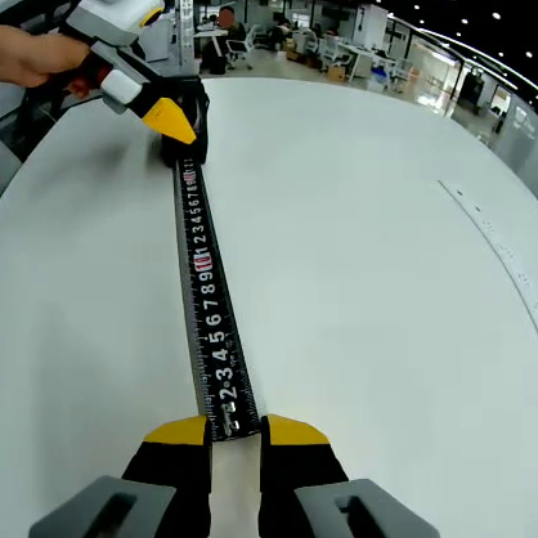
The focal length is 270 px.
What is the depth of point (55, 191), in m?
0.232
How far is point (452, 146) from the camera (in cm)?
39.0
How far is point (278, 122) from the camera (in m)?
0.320
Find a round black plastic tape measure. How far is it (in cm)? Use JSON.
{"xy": [218, 364], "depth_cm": 12.7}
